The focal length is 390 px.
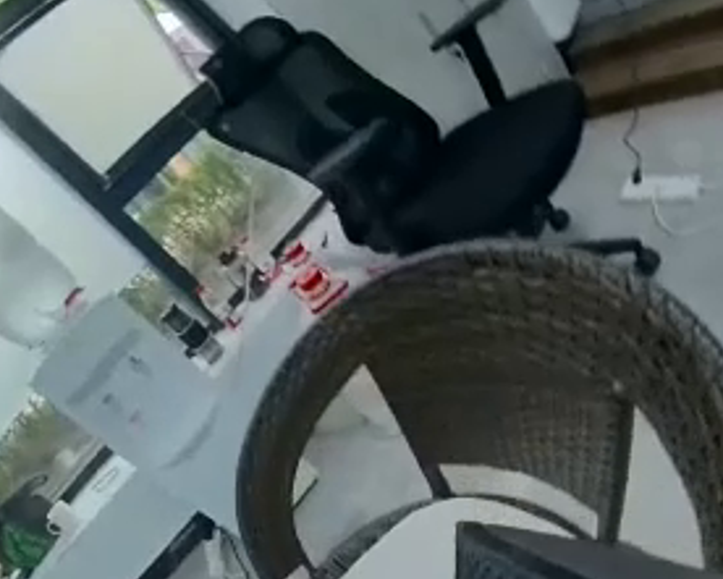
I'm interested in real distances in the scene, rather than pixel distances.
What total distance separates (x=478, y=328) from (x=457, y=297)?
3.6 centimetres

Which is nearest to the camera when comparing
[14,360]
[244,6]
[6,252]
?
[6,252]

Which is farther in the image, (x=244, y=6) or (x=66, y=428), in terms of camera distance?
(x=244, y=6)

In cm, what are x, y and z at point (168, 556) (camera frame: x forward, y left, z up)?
(111.7, 61.5, -97.8)

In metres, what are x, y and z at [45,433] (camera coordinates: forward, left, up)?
(1.124, 1.182, -0.568)

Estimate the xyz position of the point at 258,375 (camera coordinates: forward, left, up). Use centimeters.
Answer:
(130.8, 34.0, -29.6)

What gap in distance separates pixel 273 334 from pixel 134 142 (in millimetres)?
927

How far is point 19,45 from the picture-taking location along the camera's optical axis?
1.074 meters

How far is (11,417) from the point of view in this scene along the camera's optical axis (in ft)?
3.395

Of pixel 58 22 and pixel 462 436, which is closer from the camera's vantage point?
pixel 462 436

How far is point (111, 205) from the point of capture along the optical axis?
4.032ft

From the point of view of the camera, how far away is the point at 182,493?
88.4 cm

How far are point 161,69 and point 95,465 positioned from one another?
69.66 inches

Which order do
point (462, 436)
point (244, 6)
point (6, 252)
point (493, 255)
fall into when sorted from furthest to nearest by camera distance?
1. point (244, 6)
2. point (6, 252)
3. point (462, 436)
4. point (493, 255)

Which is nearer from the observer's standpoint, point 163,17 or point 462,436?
point 462,436

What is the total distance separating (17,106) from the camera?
3.269 ft

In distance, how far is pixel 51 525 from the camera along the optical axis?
92.8 centimetres

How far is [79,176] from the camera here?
1.152 metres

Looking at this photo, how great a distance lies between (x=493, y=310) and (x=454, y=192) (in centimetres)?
62.6

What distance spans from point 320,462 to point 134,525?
68.8 centimetres

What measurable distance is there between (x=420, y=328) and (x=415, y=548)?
11.21 inches

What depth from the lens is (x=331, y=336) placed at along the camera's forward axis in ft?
1.589

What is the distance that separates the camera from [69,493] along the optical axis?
109.3 cm
